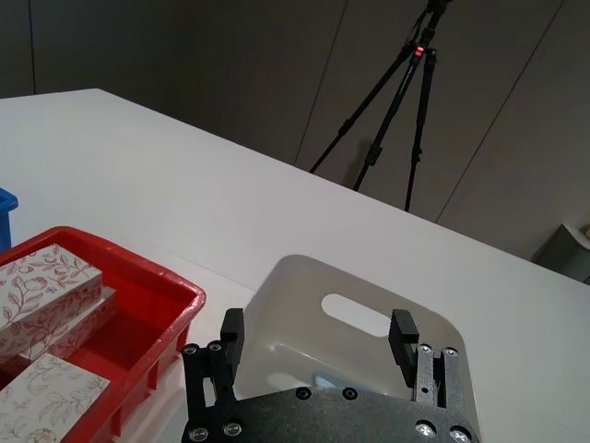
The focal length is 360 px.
What's the depth of the spot at (192, 255) in this frame, in cm? Format: JSON
Answer: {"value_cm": 55.4}
Please tell me the depth of the spot at (41, 191) as seen from the camera. (Unit: cm) Format: JSON
Answer: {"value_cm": 56.6}
What's the depth to the spot at (426, 281), in cm? Format: JSON
Answer: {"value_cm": 66.5}
